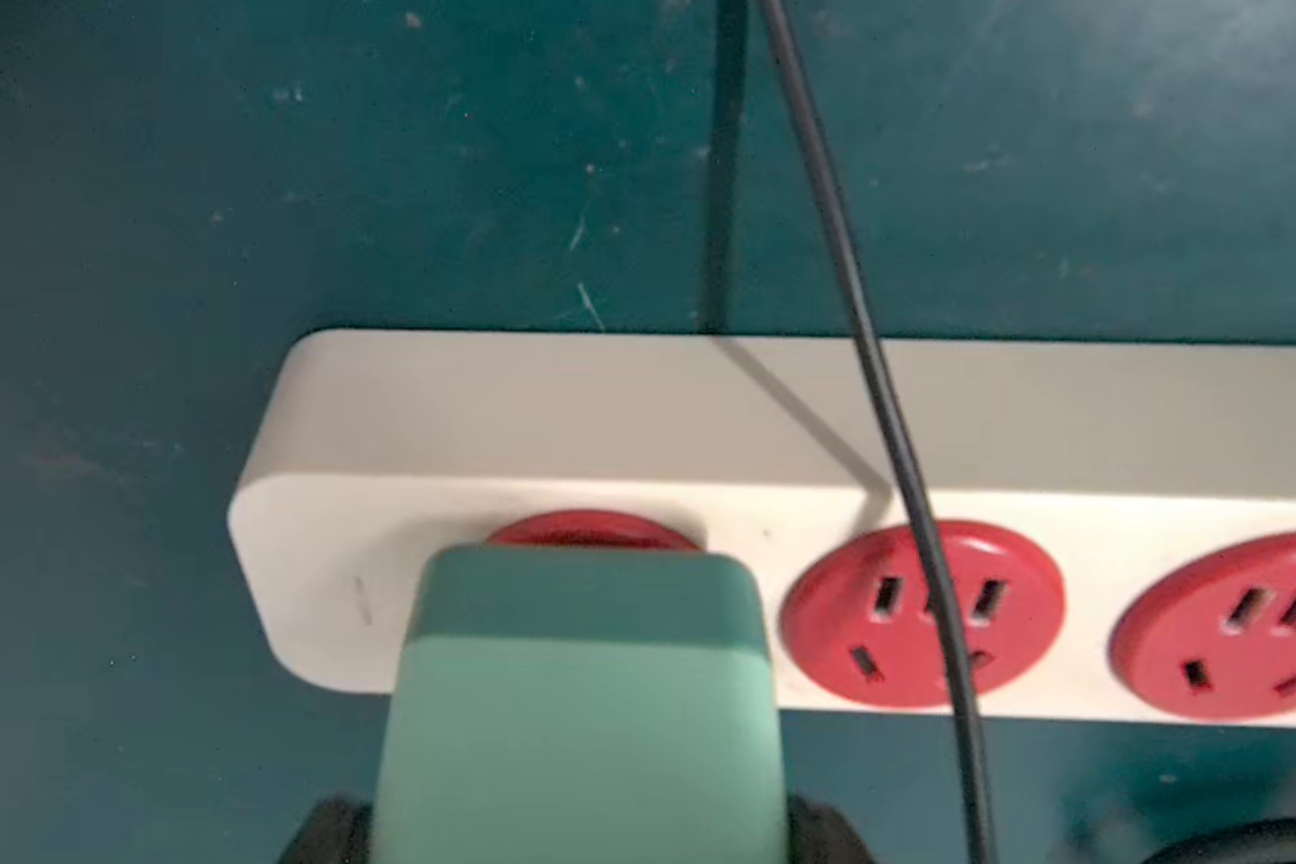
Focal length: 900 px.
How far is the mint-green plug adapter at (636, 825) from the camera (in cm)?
8.3
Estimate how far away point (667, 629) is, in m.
0.10
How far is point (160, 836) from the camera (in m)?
0.23
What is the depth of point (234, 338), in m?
0.13
